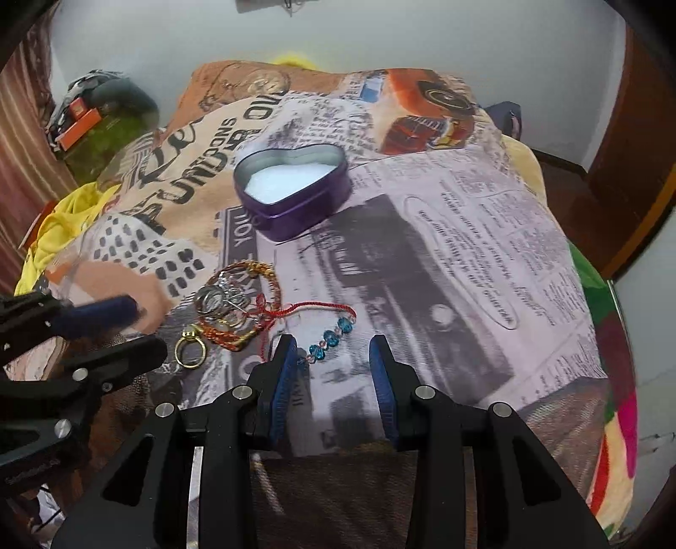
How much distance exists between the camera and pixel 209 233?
0.665ft

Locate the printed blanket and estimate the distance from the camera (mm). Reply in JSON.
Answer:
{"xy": [465, 262], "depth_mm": 159}

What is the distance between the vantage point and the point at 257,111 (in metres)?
0.292

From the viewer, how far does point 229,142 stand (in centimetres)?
28.3

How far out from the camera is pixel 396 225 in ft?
0.607

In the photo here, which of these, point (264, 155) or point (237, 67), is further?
point (237, 67)

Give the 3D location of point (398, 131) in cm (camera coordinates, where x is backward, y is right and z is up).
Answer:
(-27.2, 8.3, 17.9)

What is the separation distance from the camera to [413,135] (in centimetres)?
27.5

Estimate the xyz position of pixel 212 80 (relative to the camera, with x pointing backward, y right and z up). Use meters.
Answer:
(-0.454, -0.287, 0.490)

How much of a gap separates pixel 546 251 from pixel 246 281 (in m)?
0.238

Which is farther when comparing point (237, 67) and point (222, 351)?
point (237, 67)

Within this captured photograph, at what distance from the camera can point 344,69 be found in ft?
3.310

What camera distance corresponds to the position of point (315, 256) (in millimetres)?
173

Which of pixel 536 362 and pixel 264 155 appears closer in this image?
pixel 536 362

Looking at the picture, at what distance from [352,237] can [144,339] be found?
0.473 feet

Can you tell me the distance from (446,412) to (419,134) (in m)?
0.317

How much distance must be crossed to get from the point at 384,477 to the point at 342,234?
0.504 ft

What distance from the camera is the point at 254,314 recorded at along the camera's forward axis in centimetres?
15.0
